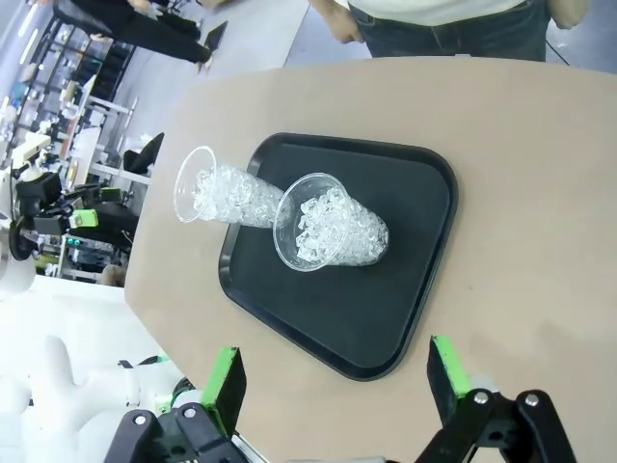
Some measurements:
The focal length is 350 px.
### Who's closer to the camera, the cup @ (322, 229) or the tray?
The cup

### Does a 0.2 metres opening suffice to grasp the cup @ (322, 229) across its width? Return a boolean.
True

